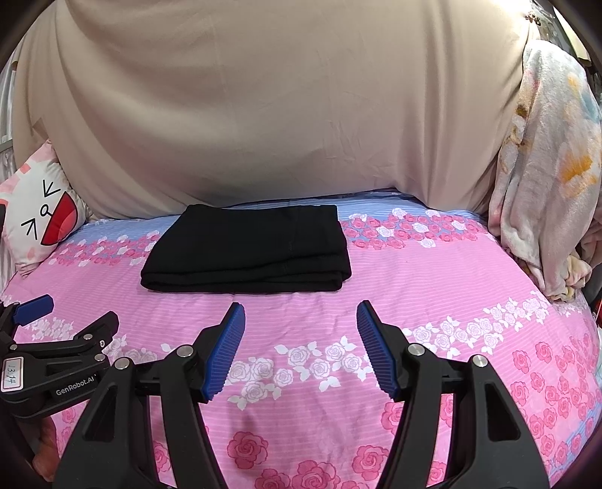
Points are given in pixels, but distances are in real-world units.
<question>Can you estimate how far pixel (434, 249) is from pixel (309, 194)?</question>
<answer>~29.3 cm</answer>
<question>What distance separates pixel (195, 79) from the camera?</question>
<answer>~29.9 cm</answer>
<question>How far does the black pants @ (247, 252) sit from pixel (366, 224)?</question>
<answer>~25.8 cm</answer>
<question>In this picture, how far from the camera is the black pants @ (247, 252)?</question>
<answer>~31.5 cm</answer>
<question>For this image, determine the depth of pixel (309, 194).</question>
<answer>~51.5 cm</answer>
<question>depth of pixel (155, 79)</question>
<answer>~28.3 cm</answer>
<question>Work out how far pixel (146, 231) is from pixel (155, 79).</question>
<answer>~36.5 cm</answer>
